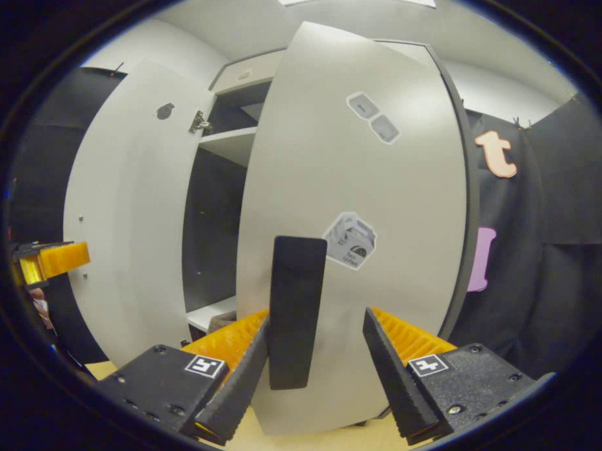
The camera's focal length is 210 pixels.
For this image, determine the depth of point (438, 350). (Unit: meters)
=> 0.071 meters.
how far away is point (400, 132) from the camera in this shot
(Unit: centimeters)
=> 21.2 centimeters.
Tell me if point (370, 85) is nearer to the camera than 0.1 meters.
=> Nope.
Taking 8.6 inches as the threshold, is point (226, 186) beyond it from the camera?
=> Yep.
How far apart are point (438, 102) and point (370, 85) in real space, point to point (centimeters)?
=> 10.6 centimeters.
